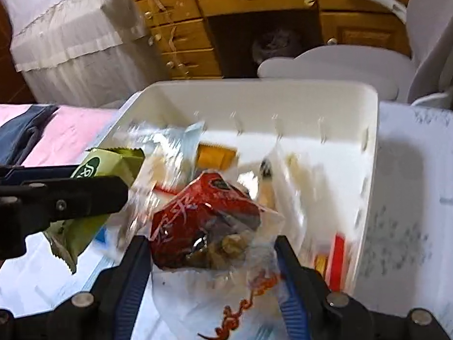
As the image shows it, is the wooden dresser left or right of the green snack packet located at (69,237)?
Right
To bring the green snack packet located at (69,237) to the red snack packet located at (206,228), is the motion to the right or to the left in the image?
Right
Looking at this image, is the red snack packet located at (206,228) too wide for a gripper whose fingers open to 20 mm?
Yes
